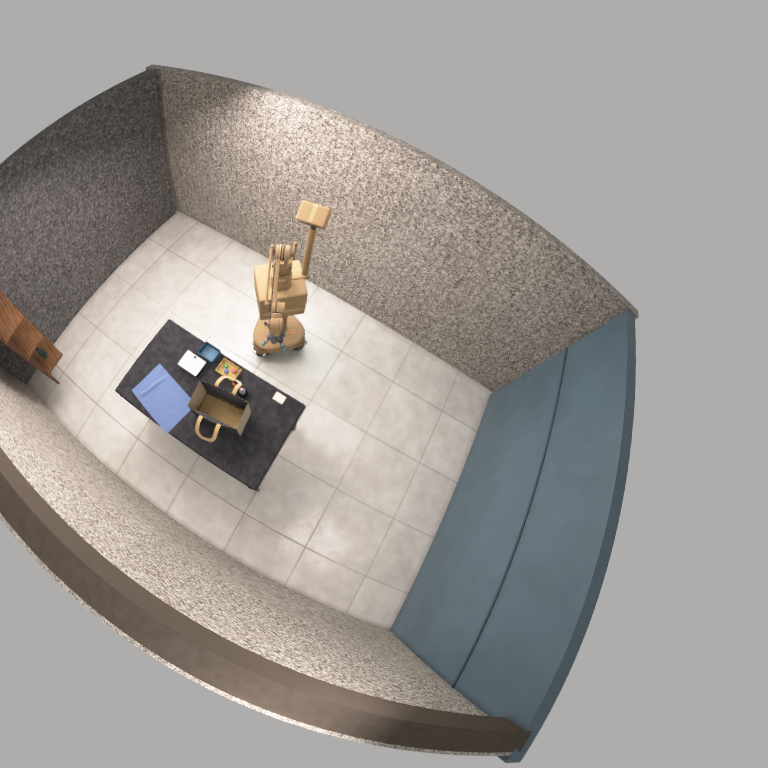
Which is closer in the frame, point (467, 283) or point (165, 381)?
point (165, 381)

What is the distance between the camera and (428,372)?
3.648 meters

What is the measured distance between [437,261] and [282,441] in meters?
1.812

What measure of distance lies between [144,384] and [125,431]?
2.951 feet

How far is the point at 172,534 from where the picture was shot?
1985mm

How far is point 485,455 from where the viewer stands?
3086 mm

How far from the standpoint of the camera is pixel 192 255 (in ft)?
10.824

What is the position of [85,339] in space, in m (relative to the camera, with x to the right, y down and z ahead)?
(-3.092, -0.461, 2.628)

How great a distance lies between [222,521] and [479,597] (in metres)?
2.118

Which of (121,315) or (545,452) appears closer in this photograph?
(545,452)

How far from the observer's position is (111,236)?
2.609 meters

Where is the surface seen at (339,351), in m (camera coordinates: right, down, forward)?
(-0.445, -0.325, 3.429)

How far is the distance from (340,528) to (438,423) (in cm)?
142.4

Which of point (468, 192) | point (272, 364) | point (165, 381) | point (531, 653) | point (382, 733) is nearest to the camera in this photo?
point (382, 733)

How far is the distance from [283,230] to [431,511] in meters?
3.084

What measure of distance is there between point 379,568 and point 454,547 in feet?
2.373

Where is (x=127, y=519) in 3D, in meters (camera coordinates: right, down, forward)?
(-1.562, 0.825, 1.590)

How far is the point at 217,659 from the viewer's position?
0.771 m

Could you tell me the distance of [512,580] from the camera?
1754mm

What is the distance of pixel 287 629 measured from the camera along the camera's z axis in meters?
1.502

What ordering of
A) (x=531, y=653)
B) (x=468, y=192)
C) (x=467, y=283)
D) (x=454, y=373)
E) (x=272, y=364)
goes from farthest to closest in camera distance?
(x=454, y=373) > (x=272, y=364) > (x=467, y=283) > (x=468, y=192) > (x=531, y=653)

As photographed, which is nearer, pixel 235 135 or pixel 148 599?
pixel 148 599

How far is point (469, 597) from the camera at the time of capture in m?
2.008
